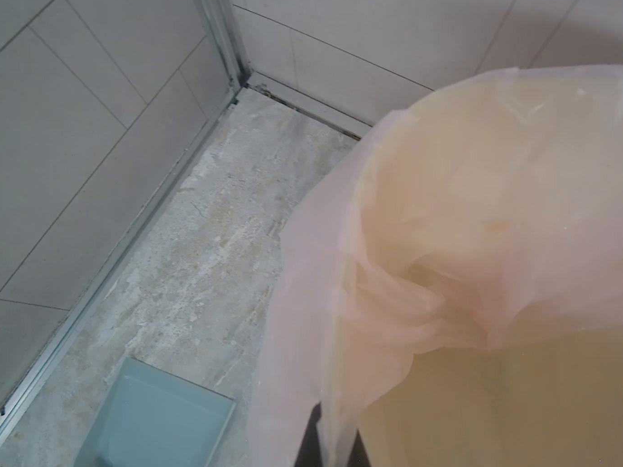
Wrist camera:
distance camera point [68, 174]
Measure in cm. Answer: Around 32.9 centimeters.
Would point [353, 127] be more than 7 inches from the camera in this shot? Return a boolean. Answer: True
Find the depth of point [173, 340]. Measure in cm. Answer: Around 33.4 centimeters.
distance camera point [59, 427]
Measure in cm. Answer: Around 31.6 centimeters.
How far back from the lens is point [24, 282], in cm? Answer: Around 33.6 centimeters.
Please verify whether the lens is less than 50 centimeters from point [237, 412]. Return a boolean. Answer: True
